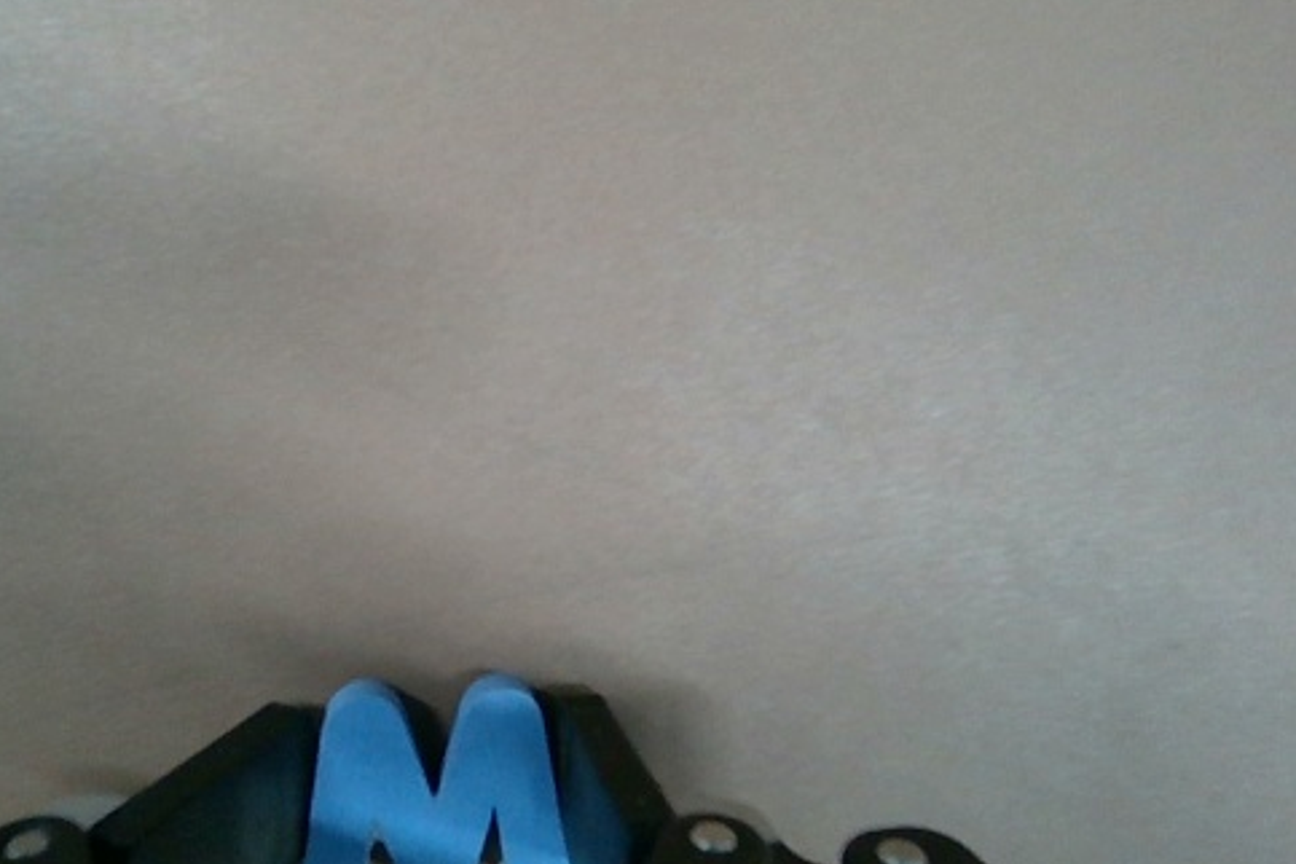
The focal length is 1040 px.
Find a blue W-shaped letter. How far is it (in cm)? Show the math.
Position in the image: (374, 795)
Edges: (312, 801), (554, 788)
Size in pixels = √((554 − 312)² + (801 − 788)²) = 242 px
Actual size ≈ 3.3 cm
Distance from the camera = focal length × actual size / size in pixels = 1040 × 3.3 / 242 = 14.2 cm
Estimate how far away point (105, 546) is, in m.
0.147
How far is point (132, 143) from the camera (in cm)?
14.6
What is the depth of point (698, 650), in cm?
15.2
